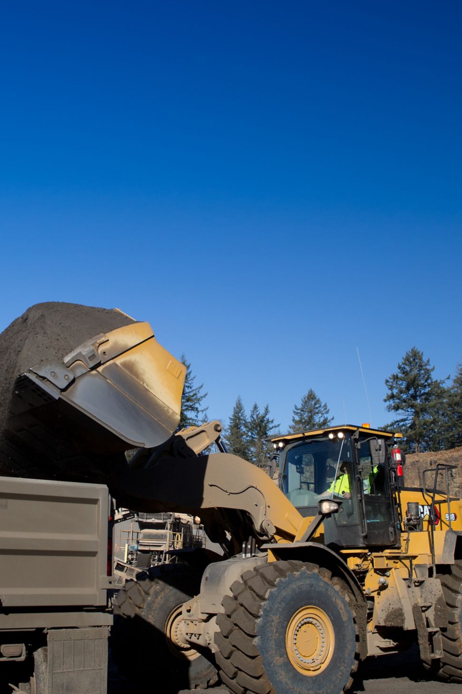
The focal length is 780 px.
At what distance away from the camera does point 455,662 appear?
9372 millimetres

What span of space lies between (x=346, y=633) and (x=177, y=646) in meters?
2.09

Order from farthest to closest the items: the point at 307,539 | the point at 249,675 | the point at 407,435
1. the point at 407,435
2. the point at 307,539
3. the point at 249,675

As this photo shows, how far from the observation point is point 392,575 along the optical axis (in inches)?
367

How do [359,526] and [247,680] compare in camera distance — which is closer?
[247,680]

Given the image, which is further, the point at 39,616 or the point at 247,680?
the point at 247,680

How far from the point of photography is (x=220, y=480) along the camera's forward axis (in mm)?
8041

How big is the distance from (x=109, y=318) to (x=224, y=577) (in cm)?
284

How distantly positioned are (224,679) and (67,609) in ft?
7.36

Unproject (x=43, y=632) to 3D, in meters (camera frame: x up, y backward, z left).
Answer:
(-2.08, -5.56, 1.36)

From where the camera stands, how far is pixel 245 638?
23.4ft

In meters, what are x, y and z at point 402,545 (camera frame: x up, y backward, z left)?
(-2.49, -9.75, -2.14)

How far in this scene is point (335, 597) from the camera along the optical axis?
7.87 m

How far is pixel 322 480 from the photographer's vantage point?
9.50 m

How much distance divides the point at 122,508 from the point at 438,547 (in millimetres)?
4349

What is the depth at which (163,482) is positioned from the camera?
757 cm

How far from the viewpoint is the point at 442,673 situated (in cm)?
952

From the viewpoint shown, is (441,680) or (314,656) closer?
(314,656)

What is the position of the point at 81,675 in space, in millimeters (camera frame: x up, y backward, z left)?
(-2394, -5567, 1091)

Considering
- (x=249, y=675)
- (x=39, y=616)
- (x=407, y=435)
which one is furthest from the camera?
(x=407, y=435)

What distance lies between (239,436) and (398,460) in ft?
232

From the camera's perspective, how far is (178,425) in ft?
22.6

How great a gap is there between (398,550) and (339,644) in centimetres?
214
